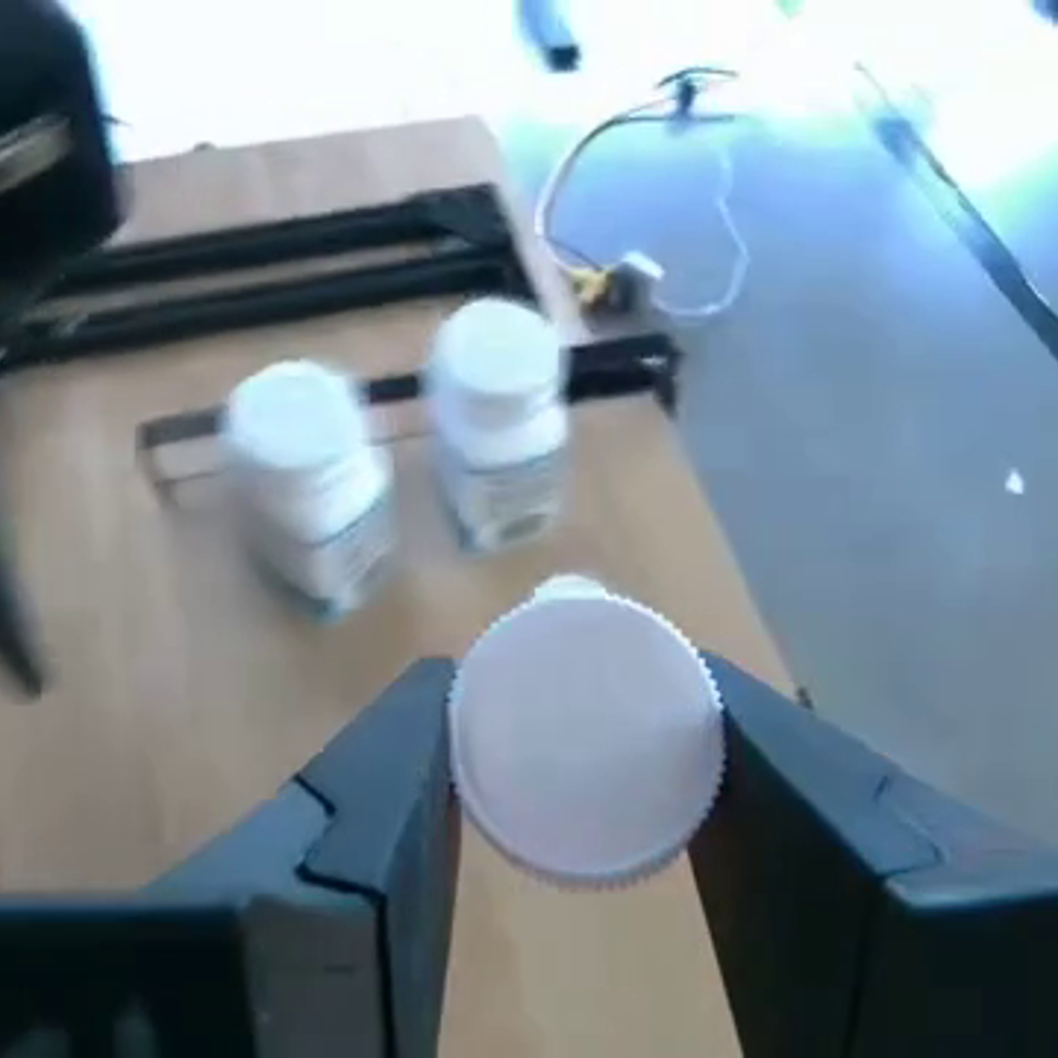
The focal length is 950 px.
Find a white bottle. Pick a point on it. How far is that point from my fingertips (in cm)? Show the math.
Where the fingertips would meet: pixel (574, 692), depth ≈ 10.9 cm
White bottle: pixel (495, 371), depth ≈ 29.0 cm
Forward = object depth - fingertip depth = 29.0 - 10.9 = 18.1 cm
Right of the fingertips ≈ -0.7 cm
Down from the fingertips ≈ -6.7 cm
Straight-line distance = sqrt(forward^2 + right^2 + down^2) = sqrt(18.1^2 + (-0.7)^2 + (-6.7)^2) = 19.3 cm
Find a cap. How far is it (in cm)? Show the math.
Location: (586, 695)
Edge pixels: (484, 635), (685, 837)
Apparent size = sqrt((685 - 484)^2 + (837 - 635)^2) = 285 px
True size ≈ 2.5 cm
Depth = focal length * true size / apparent size = 950 * 2.5 / 285 = 8.3 cm
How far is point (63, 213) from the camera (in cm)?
16.8
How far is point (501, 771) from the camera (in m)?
0.08
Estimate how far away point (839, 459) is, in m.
1.65
